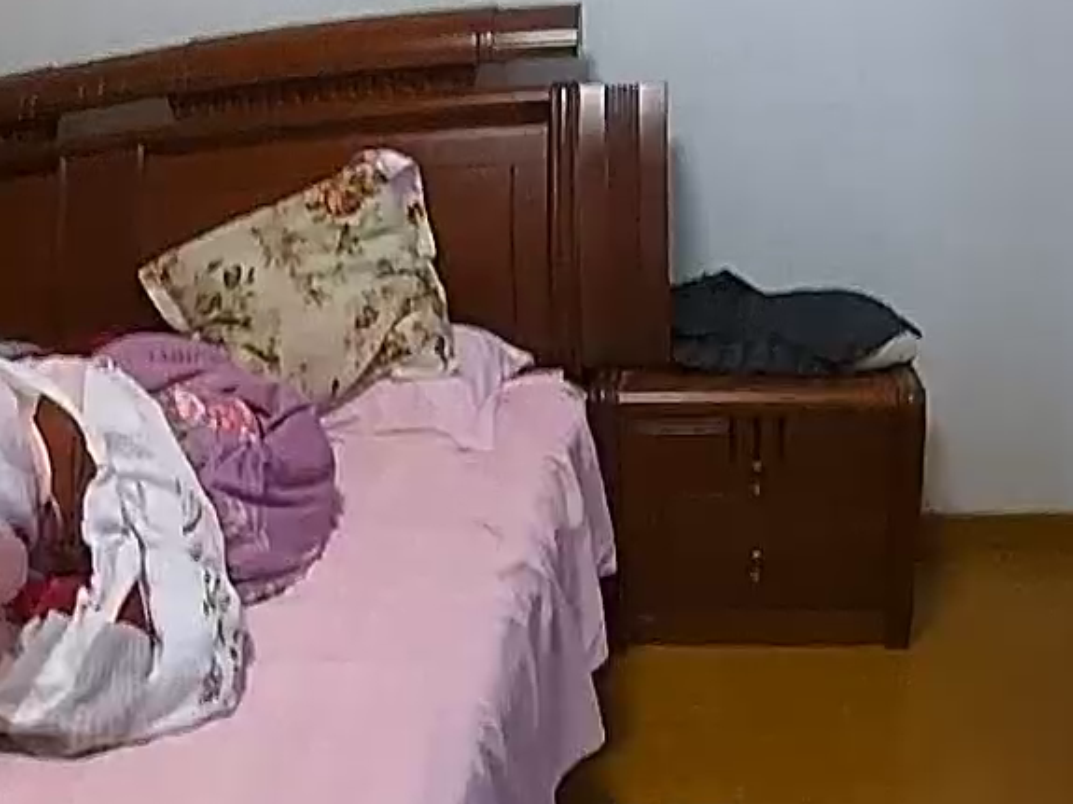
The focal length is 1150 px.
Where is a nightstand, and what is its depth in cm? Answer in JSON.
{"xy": [764, 497], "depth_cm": 185.1}
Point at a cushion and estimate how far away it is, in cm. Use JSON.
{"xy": [320, 286], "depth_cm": 168.5}
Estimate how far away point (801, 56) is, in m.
1.941
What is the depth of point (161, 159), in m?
1.825
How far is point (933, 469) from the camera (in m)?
2.264
